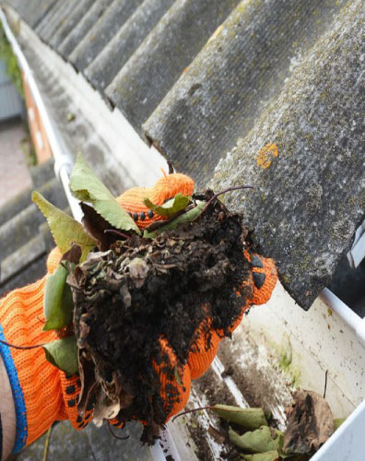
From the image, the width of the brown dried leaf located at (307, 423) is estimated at 0.037 metres.
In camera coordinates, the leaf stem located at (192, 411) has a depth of 0.471 metres.
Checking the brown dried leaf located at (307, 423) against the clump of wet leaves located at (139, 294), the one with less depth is the clump of wet leaves.
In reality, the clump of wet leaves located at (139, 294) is 0.089 metres wide.
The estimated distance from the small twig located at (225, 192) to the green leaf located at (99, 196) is 0.073 metres.
